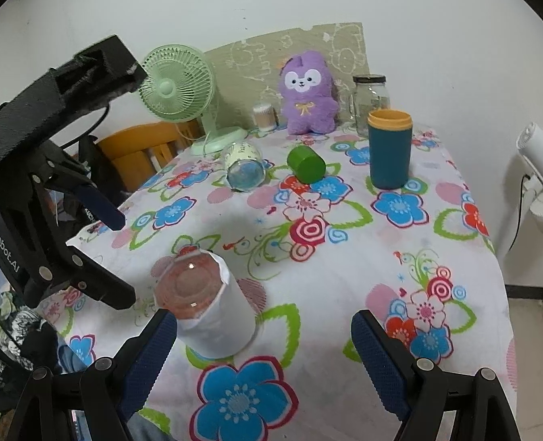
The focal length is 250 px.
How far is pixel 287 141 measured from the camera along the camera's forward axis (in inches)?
22.47

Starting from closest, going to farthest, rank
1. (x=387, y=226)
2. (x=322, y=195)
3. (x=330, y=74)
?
(x=387, y=226) → (x=322, y=195) → (x=330, y=74)

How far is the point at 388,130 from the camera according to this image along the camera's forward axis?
27.6 centimetres

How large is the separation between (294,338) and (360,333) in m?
0.11

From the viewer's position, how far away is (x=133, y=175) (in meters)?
1.01

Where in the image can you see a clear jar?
(243, 168)

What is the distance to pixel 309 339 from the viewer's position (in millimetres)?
188

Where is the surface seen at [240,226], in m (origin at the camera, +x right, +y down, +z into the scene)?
(-0.042, 0.008, 0.337)

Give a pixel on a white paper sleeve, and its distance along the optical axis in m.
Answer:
[228, 323], 0.168 m

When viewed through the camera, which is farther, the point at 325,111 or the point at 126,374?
the point at 325,111

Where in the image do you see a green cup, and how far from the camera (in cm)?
(306, 164), 36.9 cm

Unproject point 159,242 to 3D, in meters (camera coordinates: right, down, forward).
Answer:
(-0.174, 0.031, 0.356)

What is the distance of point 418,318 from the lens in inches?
6.90

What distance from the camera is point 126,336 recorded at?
0.729ft

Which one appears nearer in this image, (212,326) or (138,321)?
(212,326)

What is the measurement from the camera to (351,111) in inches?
23.74

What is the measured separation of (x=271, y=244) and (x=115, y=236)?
1.048 feet

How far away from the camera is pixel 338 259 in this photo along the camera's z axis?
0.25 m

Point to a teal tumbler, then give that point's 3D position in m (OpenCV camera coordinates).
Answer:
(389, 150), at (0.156, -0.096, 0.295)

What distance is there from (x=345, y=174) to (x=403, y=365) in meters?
0.36

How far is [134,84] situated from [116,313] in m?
0.28
